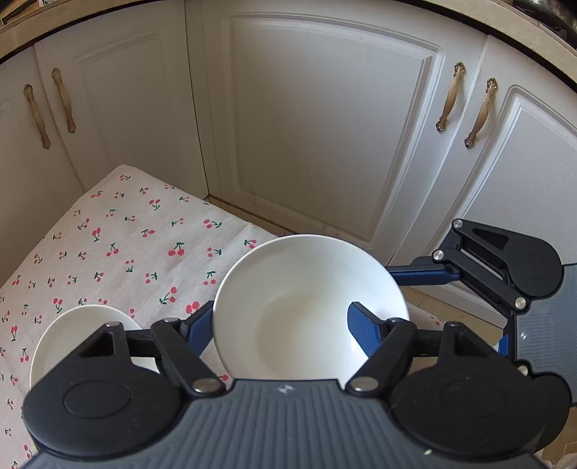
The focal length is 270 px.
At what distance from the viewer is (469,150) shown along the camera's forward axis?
1.285 ft

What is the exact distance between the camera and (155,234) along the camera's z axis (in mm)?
240

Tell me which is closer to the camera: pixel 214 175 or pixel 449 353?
pixel 449 353

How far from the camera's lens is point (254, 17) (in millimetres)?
405

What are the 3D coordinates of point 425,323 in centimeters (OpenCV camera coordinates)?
(11.7, 6.7, 19.7)

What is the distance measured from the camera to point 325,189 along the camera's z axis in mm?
667

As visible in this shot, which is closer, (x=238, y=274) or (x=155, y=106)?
(x=238, y=274)

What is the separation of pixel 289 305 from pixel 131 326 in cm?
10.1

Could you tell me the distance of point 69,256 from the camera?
0.714 ft

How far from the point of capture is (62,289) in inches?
7.67

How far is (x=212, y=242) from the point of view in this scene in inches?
9.29

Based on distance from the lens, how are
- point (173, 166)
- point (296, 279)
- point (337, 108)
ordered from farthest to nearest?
1. point (173, 166)
2. point (337, 108)
3. point (296, 279)

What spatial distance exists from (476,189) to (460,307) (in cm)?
44.7

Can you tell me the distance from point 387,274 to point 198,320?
0.362 ft

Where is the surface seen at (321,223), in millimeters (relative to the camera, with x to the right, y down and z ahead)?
(99, -57, 761)

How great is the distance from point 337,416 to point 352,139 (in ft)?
1.836

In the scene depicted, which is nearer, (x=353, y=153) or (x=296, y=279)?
(x=296, y=279)

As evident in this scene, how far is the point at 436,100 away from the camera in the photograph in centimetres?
37.4

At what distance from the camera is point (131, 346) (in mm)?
83

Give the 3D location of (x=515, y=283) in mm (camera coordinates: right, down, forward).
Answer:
(131, 23, 111)

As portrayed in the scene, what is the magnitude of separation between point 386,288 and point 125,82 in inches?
24.48

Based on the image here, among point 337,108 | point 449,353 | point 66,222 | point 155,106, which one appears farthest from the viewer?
point 155,106

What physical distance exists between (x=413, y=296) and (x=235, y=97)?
0.785 m
